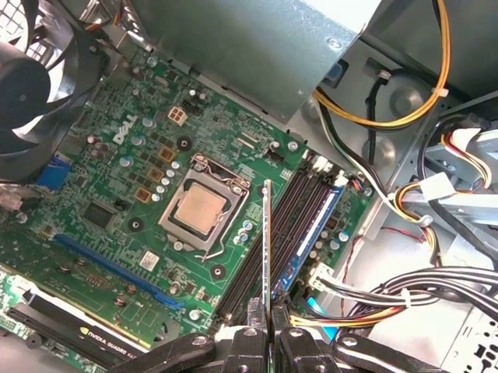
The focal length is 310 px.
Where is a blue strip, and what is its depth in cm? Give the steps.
Position in the image: (61, 238)
Endpoints: (56, 235), (180, 307)
Span in the image = sqrt((180 - 56)^2 + (307 - 235)^2) = 143 px
True span ≈ 10.9 cm
Distance from the camera = focal length * true span / span in the image = 310 * 10.9 / 143 = 23.6 cm
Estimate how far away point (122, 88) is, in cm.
24.6
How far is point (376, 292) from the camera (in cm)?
21.3
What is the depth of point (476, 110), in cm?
22.0
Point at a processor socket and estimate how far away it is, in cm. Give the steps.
Position in the image: (208, 198)
Endpoints: (182, 242), (225, 167)
Span in the image = sqrt((225 - 182)^2 + (242 - 167)^2) = 86 px
True span ≈ 6.8 cm
Distance from the camera = focal length * true span / span in the image = 310 * 6.8 / 86 = 24.5 cm
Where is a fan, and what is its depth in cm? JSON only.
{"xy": [45, 89], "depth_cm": 15.8}
